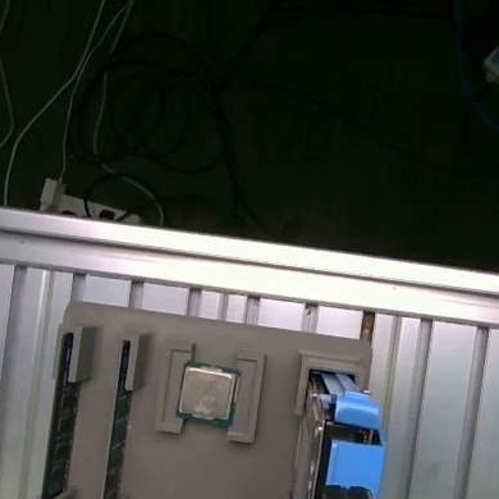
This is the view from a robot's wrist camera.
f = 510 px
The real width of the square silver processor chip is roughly 3.3 cm.
